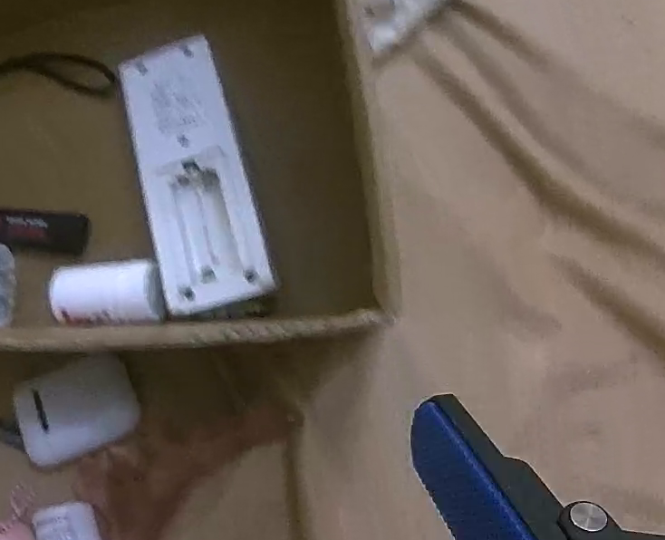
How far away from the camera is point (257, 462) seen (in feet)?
0.69

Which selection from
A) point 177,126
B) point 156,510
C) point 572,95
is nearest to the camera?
point 156,510

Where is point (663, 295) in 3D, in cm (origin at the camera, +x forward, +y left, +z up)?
(21.1, -14.6, -1.2)

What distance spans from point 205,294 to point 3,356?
11.3 cm

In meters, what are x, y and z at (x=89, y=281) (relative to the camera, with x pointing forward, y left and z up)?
(0.219, 0.102, -0.005)

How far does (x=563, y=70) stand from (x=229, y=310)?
0.20 m

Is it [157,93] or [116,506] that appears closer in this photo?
[116,506]

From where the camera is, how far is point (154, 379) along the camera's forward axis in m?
0.23

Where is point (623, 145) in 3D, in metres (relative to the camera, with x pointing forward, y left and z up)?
(0.236, -0.143, 0.055)

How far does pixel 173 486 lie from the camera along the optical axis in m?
0.21

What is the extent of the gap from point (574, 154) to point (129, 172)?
8.31 inches

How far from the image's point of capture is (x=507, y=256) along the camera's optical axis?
23.2cm

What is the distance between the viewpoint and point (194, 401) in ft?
0.72

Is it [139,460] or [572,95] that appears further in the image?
[572,95]

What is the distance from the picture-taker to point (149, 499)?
205 mm

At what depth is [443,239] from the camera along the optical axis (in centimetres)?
23.7

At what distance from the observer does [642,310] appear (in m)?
0.21

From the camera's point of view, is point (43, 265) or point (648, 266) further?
point (43, 265)

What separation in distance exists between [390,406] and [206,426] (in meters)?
0.07

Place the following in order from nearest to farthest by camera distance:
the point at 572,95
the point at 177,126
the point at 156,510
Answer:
the point at 156,510 < the point at 177,126 < the point at 572,95

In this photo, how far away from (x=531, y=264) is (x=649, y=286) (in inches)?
2.22

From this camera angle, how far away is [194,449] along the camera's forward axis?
8.34 inches
